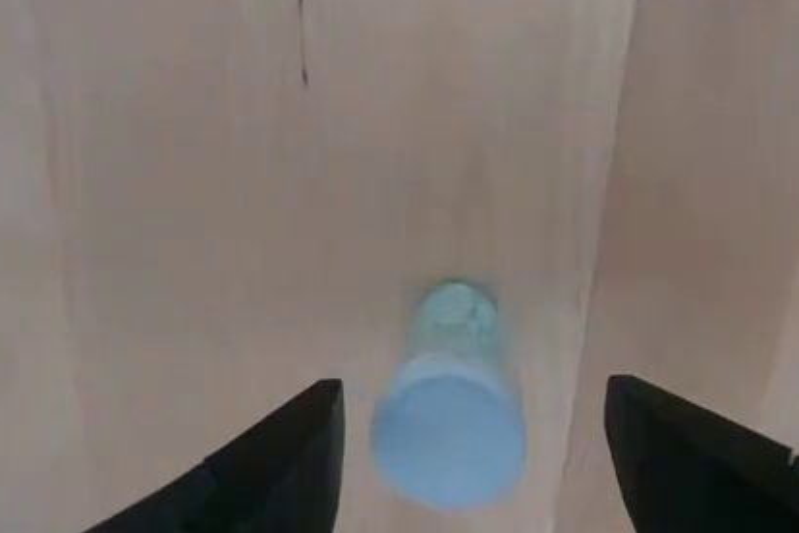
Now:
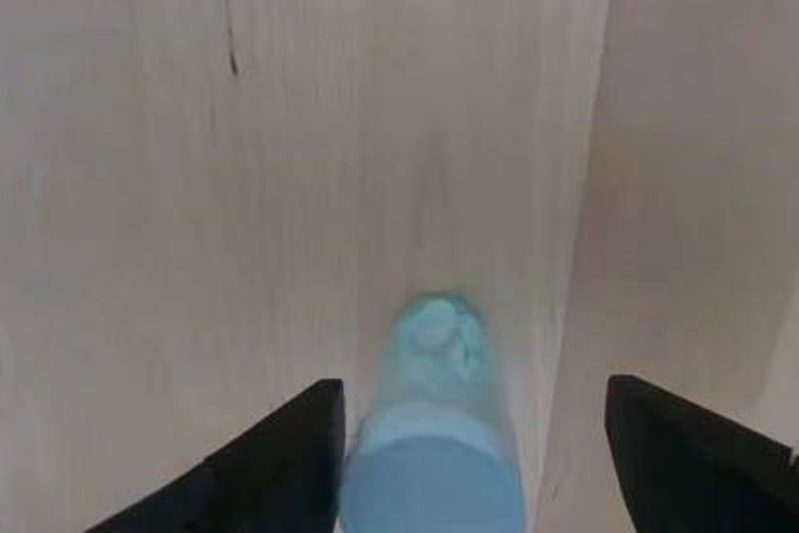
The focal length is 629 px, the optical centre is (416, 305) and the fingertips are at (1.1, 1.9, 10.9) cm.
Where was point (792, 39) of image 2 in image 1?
[794, 54]
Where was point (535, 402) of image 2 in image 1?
[557, 385]
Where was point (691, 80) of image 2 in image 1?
[704, 94]
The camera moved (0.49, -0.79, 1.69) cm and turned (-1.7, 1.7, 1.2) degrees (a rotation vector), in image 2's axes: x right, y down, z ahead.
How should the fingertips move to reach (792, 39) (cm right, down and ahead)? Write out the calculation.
Same point in image 1: (794, 54)
Lens distortion: small
Without the rotation = (794, 54) rotated by (1.7, -1.7, -1.2) degrees = (768, 29)
Parallax in x = 768 - 792 = -24 px
Pixels from centre = 768 - 416 = 352 px
Depth = (focal length × move right - pixels from centre × move ahead) / parallax = (629 × 0.49 - 352 × 1.69) / (-24) = (308.21 - 594.88) / (-24) = -286.67 / (-24) = 11.9 cm
Right of the camera = (x - centre x) × depth / focal length = (792 - 416) × 11.9 / 629 = 7.1 cm
Down from the camera = (y - centre y) × depth / focal length = (39 - 305) × 11.9 / 629 = -5.0 cm
Offset = (right, down, depth) - fingertips = (7.1, -5.0, 11.9) - (1.1, 1.9, 10.9) = (6.0, -6.9, 1.0) cm
If I closed now, would that point be between the fingertips? no
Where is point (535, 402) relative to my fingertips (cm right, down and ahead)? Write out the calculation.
Same point in image 1: (557, 385)
Lens distortion: small
Without the rotation = (557, 385) rotated by (1.7, -1.7, -1.2) degrees = (539, 363)
Parallax in y = 363 - 402 = -39 px
Pixels from centre = 363 - 305 = 58 px
Depth = (focal length × move down - pixels from centre × move ahead) / parallax = (629 × (-0.79) - 58 × 1.69) / (-39) = (-496.91 - 98.02) / (-39) = -594.93 / (-39) = 15.3 cm
Right of the camera = (x - centre x) × depth / focal length = (535 - 416) × 15.3 / 629 = 2.9 cm
Down from the camera = (y - centre y) × depth / focal length = (402 - 305) × 15.3 / 629 = 2.4 cm
Offset = (right, down, depth) - fingertips = (2.9, 2.4, 15.3) - (1.1, 1.9, 10.9) = (1.8, 0.5, 4.4) cm
If I closed now, would that point be between the fingertips? no
